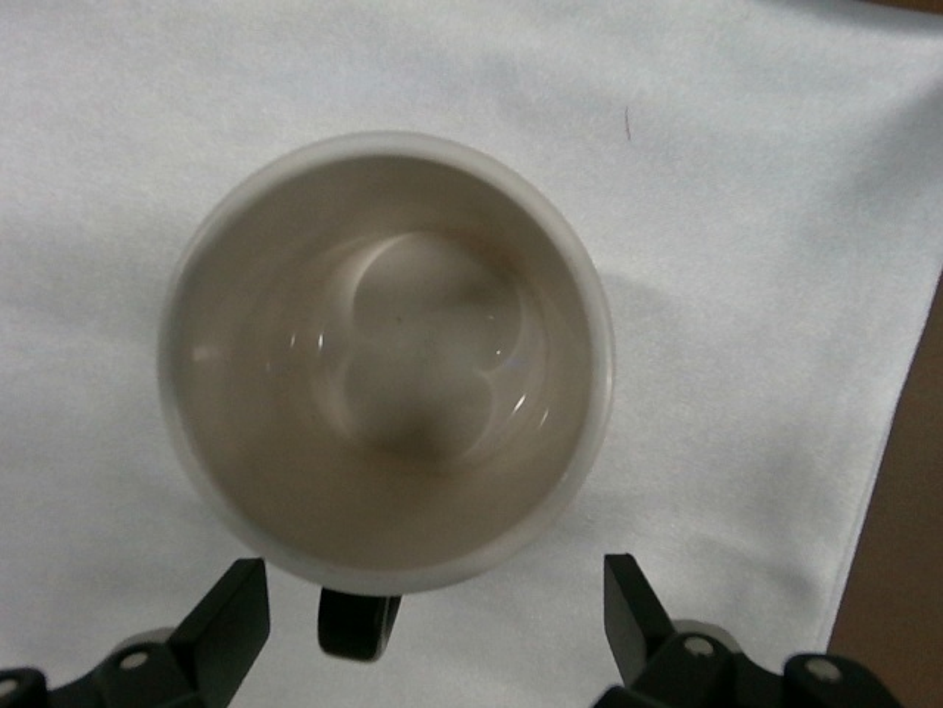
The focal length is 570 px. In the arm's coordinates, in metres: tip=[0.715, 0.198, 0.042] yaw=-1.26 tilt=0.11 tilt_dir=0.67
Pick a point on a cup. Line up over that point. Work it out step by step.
Cup: at (388, 331)
Where the gripper would land: (437, 564)
Gap right in the picture ≈ -0.020 m
Gap up in the picture ≈ 0.068 m
Picture right, in the arm's axes = (cos(yaw), sin(yaw)) = (cos(-1.26), sin(-1.26)) = (0.306, -0.952)
Picture up, in the arm's axes = (-sin(yaw), cos(yaw)) = (0.952, 0.306)
Move = gap right × picture right + gap up × picture up = -0.020 × (0.306, -0.952) + 0.068 × (0.952, 0.306) = (0.059, 0.040) m
Goal = tip + move = (0.715, 0.198) + (0.059, 0.040) = (0.774, 0.238) m
Length of the move = √(0.059² + 0.040²) = 0.071 m
Lined up before moving (within 0.02 m)? 0.071 ≥ 0.02, so no
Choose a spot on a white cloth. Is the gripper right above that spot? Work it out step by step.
White cloth: at (761, 229)
Where the gripper would land: (437, 564)
Gap right in the picture ≈ 0.109 m
Gap up in the picture ≈ 0.101 m
Picture right, in the arm's axes = (cos(yaw), sin(yaw)) = (cos(-1.26), sin(-1.26)) = (0.306, -0.952)
Picture up, in the arm's axes = (-sin(yaw), cos(yaw)) = (0.952, 0.306)
Move = gap right × picture right + gap up × picture up = 0.109 × (0.306, -0.952) + 0.101 × (0.952, 0.306) = (0.130, -0.073) m
Goal = tip + move = (0.715, 0.198) + (0.130, -0.073) = (0.845, 0.125) m
Length of the move = √(0.130² + (-0.073)²) = 0.149 m
Lined up (within 0.02 m)? 0.149 ≥ 0.02, so no
